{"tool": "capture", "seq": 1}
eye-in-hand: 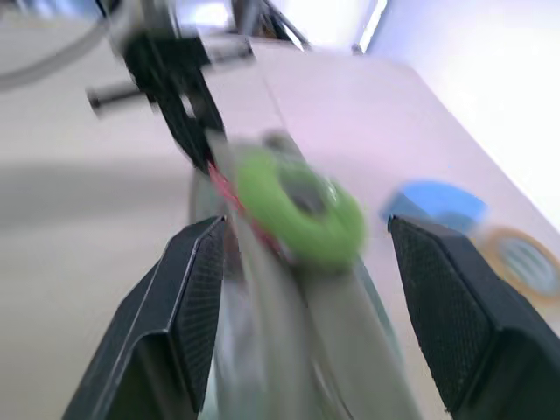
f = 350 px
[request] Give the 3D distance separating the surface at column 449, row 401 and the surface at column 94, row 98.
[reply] 257 mm
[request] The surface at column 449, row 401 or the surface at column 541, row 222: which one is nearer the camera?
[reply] the surface at column 449, row 401
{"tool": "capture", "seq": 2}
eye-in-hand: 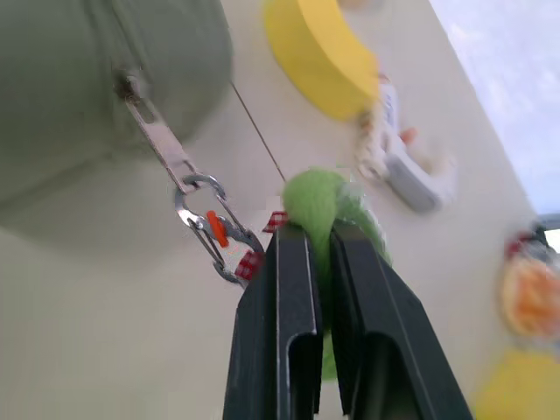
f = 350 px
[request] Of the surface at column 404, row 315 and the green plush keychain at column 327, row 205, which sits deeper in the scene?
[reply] the green plush keychain at column 327, row 205
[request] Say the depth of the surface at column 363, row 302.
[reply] 62 mm
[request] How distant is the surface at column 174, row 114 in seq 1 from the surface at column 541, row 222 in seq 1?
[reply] 556 mm
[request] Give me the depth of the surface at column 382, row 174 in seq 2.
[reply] 339 mm
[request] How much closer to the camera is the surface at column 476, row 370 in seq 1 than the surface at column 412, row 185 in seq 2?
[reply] 289 mm
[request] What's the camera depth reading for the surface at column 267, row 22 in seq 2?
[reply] 314 mm
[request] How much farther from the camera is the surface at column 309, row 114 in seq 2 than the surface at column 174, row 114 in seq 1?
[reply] 100 mm
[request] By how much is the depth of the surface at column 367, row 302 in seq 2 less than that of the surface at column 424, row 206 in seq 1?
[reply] 342 mm
